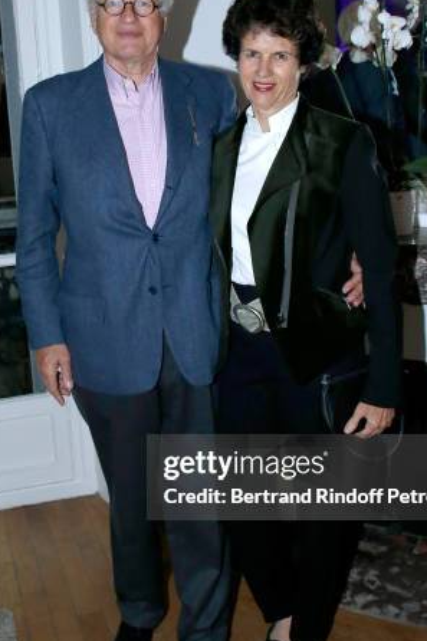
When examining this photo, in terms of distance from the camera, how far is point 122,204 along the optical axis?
1.86 meters

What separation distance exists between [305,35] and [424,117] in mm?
1250

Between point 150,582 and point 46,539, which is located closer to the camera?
point 150,582

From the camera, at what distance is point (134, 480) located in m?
2.03

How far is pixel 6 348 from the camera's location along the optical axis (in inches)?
123

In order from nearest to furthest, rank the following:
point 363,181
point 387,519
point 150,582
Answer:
1. point 363,181
2. point 150,582
3. point 387,519

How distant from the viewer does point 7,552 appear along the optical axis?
2786 millimetres

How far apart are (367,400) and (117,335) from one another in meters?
0.53

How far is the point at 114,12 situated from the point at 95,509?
1740mm

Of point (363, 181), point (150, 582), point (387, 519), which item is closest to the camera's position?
point (363, 181)

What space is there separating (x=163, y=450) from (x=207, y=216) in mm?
515

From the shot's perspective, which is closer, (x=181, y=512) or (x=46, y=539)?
(x=181, y=512)

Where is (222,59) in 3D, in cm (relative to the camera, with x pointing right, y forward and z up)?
(3, 278, 77)

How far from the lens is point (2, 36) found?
2.94 meters

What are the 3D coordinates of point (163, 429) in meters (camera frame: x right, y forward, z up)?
(-0.11, 2.05, -0.24)

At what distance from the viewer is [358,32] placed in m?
2.48

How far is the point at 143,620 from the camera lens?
2151mm

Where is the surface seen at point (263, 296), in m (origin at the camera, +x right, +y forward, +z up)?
(0.10, 1.83, 0.05)

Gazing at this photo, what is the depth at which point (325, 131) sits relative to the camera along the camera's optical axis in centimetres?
178

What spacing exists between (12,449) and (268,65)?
1.79 meters

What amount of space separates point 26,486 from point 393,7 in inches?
187

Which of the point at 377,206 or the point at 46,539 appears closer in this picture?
the point at 377,206

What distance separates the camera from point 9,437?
10.1 ft
